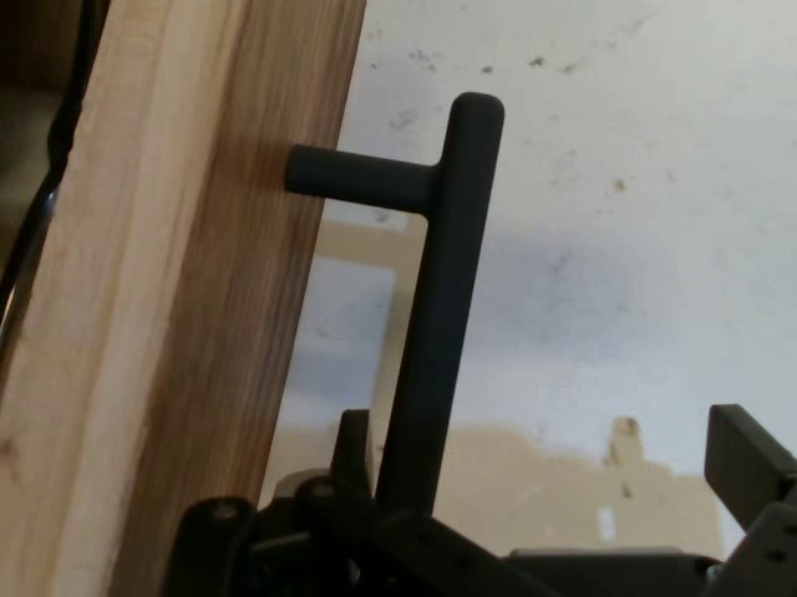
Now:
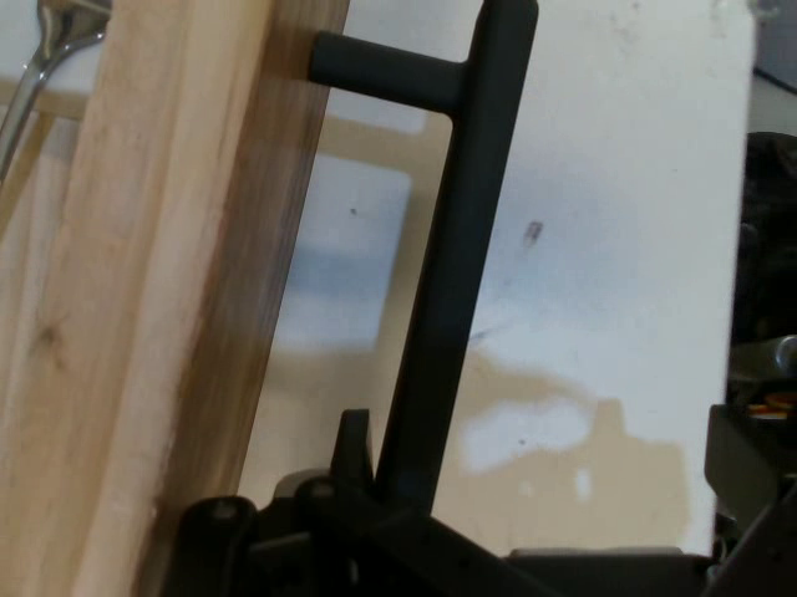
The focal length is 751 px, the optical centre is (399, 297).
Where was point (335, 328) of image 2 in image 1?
out of view
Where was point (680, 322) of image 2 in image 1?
out of view
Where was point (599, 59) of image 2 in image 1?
out of view
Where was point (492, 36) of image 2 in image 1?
moved
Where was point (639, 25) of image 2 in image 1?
out of view
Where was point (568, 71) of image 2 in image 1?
out of view
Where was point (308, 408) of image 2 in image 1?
out of view
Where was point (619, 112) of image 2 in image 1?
out of view
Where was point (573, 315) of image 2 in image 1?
out of view
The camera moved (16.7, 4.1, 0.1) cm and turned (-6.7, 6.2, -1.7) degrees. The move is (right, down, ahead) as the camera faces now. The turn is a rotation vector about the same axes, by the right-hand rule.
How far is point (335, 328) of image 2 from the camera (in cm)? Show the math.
In image 1: out of view, so can't triangulate
Depth by eye ≈ 26.1 cm
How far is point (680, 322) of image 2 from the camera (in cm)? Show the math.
In image 1: out of view, so can't triangulate
Depth by eye ≈ 26.0 cm
